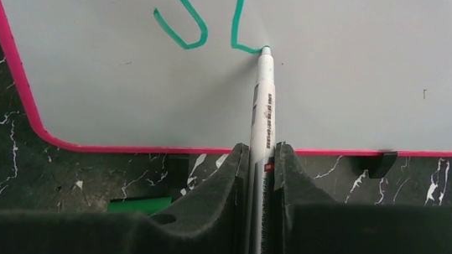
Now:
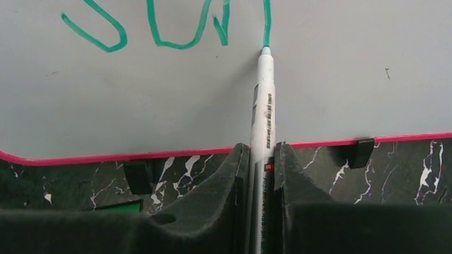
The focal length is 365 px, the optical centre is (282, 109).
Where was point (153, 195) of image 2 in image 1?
[182, 190]
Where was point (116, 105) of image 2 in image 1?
[175, 99]
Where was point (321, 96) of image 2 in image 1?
[362, 109]
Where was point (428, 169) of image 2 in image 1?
[434, 184]
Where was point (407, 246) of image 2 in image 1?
on the gripper
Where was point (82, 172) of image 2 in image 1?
[116, 161]
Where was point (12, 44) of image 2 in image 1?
[97, 32]
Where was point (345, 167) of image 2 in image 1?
[363, 176]
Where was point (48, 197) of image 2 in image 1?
[79, 184]
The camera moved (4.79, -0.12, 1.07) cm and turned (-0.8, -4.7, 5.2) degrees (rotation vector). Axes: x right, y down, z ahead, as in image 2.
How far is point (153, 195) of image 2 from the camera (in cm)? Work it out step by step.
Match in image 1: (182, 190)
Lens distortion: small
With the camera's turn undone = (182, 190) rotated by (0.8, 4.7, -5.2) degrees = (221, 190)
Shift in x = 221 - 153 = 68 px
Pixels from centre = 221 - 282 = -61 px
Depth = (focal length × move right - pixels from centre × move ahead) / shift = (365 × 4.79 - (-61) × 1.07) / 68 = (1748.35 - (-65.27)) / 68 = 1813.62 / 68 = 26.7 cm
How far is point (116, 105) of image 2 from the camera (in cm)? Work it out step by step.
Match in image 1: (175, 99)
Lens distortion: small
With the camera's turn undone = (175, 99) rotated by (0.8, 4.7, -5.2) degrees = (206, 102)
Shift in x = 206 - 116 = 90 px
Pixels from centre = 206 - 282 = -76 px
Depth = (focal length × move right - pixels from centre × move ahead) / shift = (365 × 4.79 - (-76) × 1.07) / 90 = (1748.35 - (-81.32)) / 90 = 1829.67 / 90 = 20.3 cm
